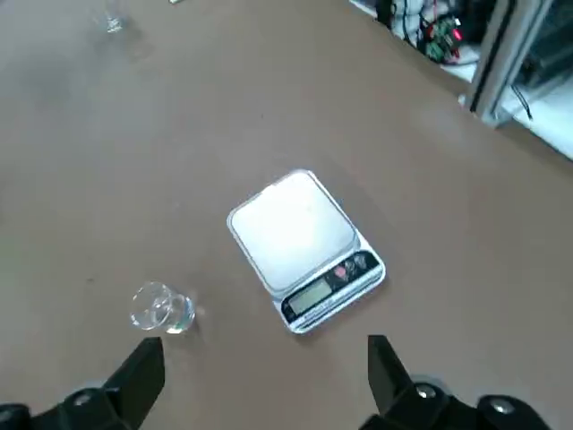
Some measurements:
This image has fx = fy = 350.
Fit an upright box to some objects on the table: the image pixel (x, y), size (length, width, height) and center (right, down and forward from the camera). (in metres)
1. silver digital scale: [307, 253], [0.195, 0.143, 0.040], [0.023, 0.044, 0.476] m

